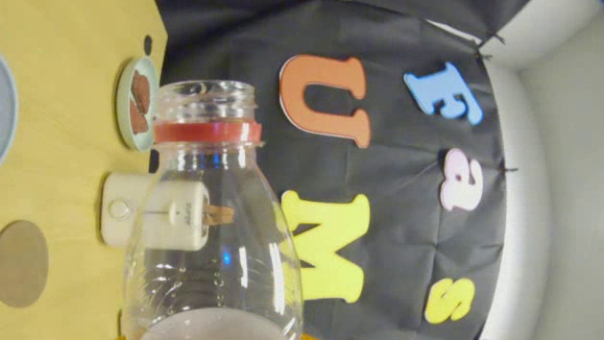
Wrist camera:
The estimated depth of the spot at pixel (373, 203) from the camera is 94.7 cm.
The estimated depth of the spot at pixel (197, 115) from the camera is 8.7 cm.
The estimated depth of the spot at pixel (478, 298) from the camera is 109.3 cm.
The estimated depth of the spot at pixel (141, 8) from the camera is 60.9 cm.
The estimated depth of the spot at pixel (255, 188) from the camera is 9.4 cm.
The estimated depth of the spot at pixel (270, 316) from the camera is 8.5 cm.
Between the spot at pixel (141, 8) and the spot at pixel (227, 75), the distance is 33.4 cm.
Seen from the camera, the spot at pixel (227, 75) lies at a depth of 86.0 cm.
